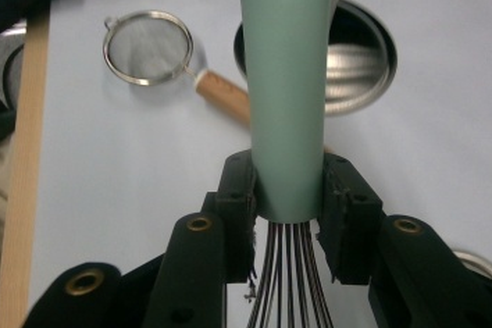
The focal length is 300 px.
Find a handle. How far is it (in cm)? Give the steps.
Position in the image: (217, 91)
Endpoints: (219, 107), (234, 83)
Size in pixels = sqrt((234 - 219)^2 + (107 - 83)^2) = 28 px
Real size: about 2.1 cm
Depth = focal length * real size / size in pixels = 300 * 2.1 / 28 = 22.5 cm
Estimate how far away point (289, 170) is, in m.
0.088
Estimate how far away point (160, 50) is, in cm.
27.2
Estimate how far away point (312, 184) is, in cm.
9.1
